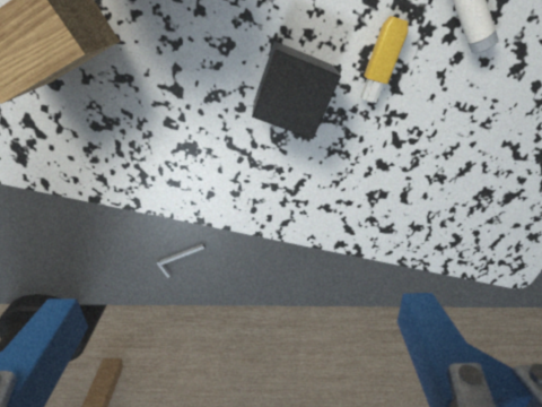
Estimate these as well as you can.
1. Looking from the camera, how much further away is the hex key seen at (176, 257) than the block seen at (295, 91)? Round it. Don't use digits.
Twelve centimetres
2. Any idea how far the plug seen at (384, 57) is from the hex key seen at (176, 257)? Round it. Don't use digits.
Twenty-five centimetres
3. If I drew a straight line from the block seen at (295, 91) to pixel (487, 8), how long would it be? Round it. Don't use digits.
Fourteen centimetres
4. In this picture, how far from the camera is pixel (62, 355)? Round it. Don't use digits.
Nine centimetres
